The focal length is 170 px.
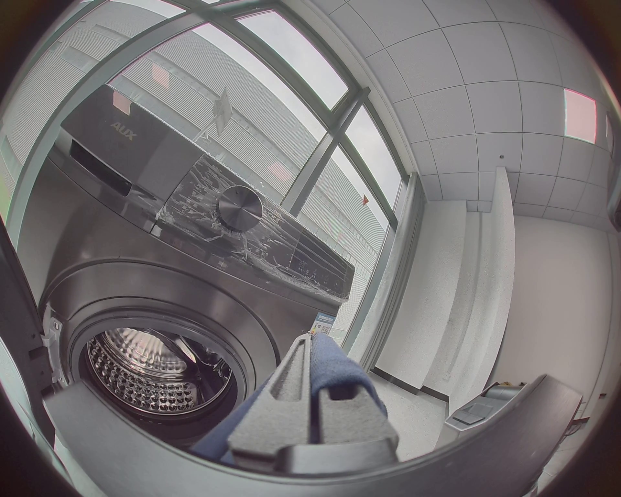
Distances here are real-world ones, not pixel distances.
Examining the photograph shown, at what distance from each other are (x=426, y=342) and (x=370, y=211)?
1772 millimetres

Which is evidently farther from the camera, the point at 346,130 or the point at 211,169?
the point at 346,130

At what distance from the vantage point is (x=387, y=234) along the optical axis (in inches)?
83.21

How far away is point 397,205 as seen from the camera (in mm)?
2221

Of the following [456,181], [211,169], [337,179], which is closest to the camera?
[211,169]

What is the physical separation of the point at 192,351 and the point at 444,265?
105.91 inches

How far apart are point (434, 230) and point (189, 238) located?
291.1 centimetres

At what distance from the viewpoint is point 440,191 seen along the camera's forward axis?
7.234 feet

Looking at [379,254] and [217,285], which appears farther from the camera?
[379,254]

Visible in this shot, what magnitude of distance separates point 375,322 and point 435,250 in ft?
4.677

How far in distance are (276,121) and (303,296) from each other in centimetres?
130.3

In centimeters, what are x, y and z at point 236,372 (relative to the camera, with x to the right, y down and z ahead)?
(-12.7, 21.5, 23.4)

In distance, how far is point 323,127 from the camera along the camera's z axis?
1.297 meters

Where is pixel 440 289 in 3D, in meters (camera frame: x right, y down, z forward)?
(1.722, 0.549, 1.832)

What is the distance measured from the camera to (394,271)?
1.781 metres

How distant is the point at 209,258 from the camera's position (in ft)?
0.640

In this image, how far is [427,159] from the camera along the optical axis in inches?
73.49

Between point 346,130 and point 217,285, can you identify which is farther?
point 346,130

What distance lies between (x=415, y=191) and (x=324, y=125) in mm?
1626

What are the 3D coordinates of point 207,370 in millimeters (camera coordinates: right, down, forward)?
(-357, 428, 451)

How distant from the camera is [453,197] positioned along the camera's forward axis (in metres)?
2.142

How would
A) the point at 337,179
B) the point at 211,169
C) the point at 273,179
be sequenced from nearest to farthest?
the point at 211,169, the point at 273,179, the point at 337,179

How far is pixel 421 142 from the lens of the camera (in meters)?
1.699
